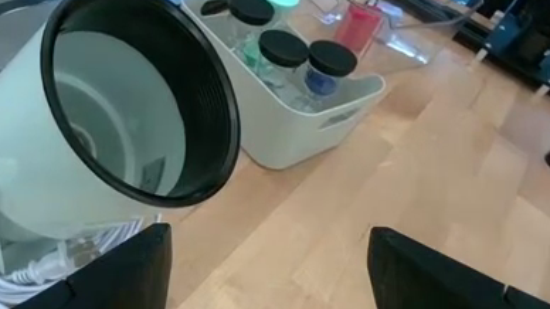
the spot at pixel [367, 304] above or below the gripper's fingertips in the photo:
below
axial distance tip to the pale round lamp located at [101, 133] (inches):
7.4
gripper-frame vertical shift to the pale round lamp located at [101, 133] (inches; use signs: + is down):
1.1
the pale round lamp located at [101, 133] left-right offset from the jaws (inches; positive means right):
-3.6
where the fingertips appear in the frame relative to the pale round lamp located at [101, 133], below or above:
below
